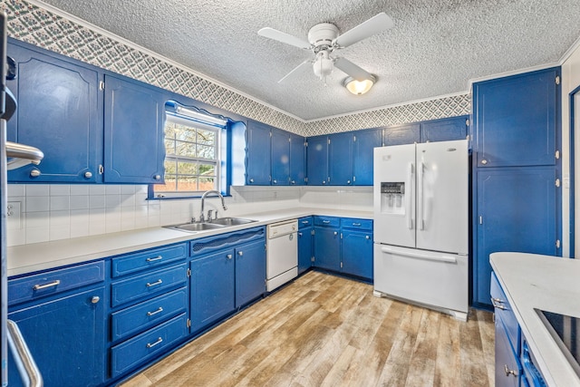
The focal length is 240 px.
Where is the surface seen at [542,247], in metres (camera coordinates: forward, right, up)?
(2.31, 2.39, -0.51)

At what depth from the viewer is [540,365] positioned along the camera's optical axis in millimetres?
639

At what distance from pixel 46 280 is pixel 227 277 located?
1295 mm

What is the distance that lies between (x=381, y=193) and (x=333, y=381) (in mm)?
1907

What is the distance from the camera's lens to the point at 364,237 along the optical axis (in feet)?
10.6

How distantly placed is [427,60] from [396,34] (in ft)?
1.88

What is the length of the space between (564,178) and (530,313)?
217 cm

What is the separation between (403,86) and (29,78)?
3208 mm

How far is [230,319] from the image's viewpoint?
2373 mm

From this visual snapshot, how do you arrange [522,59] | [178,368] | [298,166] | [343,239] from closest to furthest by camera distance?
1. [178,368]
2. [522,59]
3. [343,239]
4. [298,166]

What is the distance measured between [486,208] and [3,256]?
3.33 meters

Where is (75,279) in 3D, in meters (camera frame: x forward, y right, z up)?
(1.38, -1.21, -0.49)

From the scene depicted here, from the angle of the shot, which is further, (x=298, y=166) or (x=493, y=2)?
(x=298, y=166)

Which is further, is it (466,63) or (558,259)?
(466,63)

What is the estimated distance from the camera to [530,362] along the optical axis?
0.79 metres

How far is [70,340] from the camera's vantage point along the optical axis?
1380 millimetres

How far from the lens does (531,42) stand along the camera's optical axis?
1932 mm

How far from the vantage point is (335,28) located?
1722 mm

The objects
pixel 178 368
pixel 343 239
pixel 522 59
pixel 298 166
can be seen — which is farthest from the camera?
pixel 298 166

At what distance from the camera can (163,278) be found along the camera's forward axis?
1.81m

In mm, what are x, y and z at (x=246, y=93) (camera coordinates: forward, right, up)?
(3033, -535, 1240)

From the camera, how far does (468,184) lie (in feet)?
7.98
